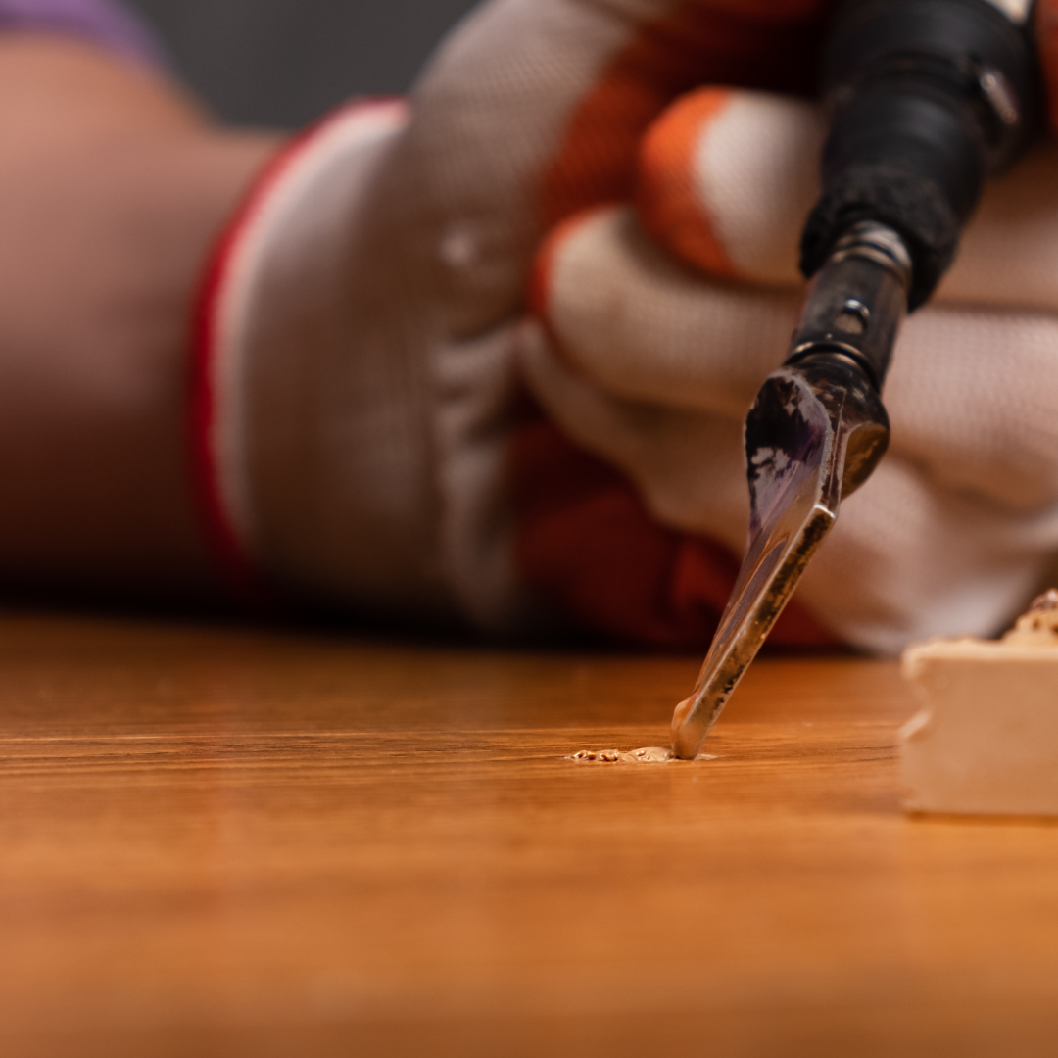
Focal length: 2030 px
[request] i need the depth for the wax residue at pixel x=633, y=755
In cm, please. Answer in a sentence.
[reply] The wax residue at pixel x=633, y=755 is at a depth of 18.1 centimeters.
[request] How far off is the spot at x=338, y=262 from whoever took this picture (cm)? Answer in a sentence.
[reply] In camera coordinates, the spot at x=338, y=262 has a depth of 30.6 centimeters.
[request] farther from camera: the metal ferrule at pixel x=856, y=302 or the glove fingertip at pixel x=678, y=181? Answer in a sentence.
[reply] Looking at the metal ferrule at pixel x=856, y=302 and the glove fingertip at pixel x=678, y=181, the one further back is the glove fingertip.
[request] farther from camera: the spot at x=67, y=272 or the spot at x=510, y=173? Answer in a sentence.
[reply] For the spot at x=67, y=272 versus the spot at x=510, y=173, the deeper object is the spot at x=67, y=272.
